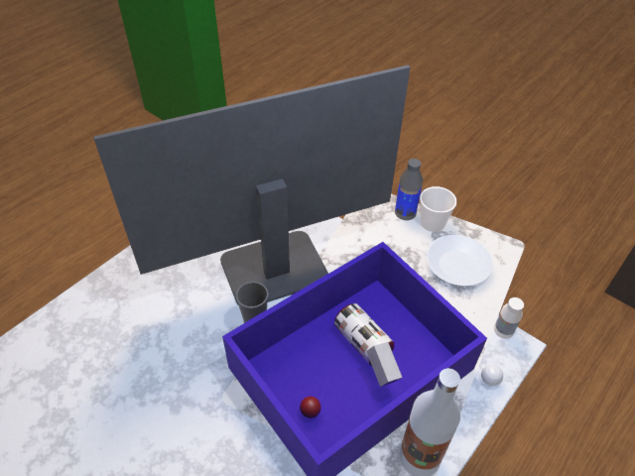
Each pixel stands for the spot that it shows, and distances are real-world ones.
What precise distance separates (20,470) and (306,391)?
533 millimetres

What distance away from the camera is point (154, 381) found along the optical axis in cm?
117.7

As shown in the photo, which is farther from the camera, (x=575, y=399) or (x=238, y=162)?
(x=575, y=399)

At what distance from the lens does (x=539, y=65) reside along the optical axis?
11.959 feet

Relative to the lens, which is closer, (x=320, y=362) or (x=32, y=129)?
(x=320, y=362)

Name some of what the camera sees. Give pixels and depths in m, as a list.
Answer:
- cup (437, 203): 1.465 m

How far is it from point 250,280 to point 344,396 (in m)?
0.34

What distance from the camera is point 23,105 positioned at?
10.844 ft

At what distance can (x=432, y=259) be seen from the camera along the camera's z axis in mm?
1374

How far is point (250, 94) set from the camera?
11.168 ft

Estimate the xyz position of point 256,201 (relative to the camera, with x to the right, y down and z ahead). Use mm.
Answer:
(-122, -72, 1182)

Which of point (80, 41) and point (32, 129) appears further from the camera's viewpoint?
point (80, 41)

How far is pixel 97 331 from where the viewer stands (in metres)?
1.25

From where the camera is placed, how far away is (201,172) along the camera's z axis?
107.2 cm

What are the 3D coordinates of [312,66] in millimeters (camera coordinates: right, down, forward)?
(-33, -1044, 3602)

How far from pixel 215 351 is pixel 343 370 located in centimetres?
26.7

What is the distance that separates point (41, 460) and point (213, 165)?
620 mm

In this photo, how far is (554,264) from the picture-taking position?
8.542 ft
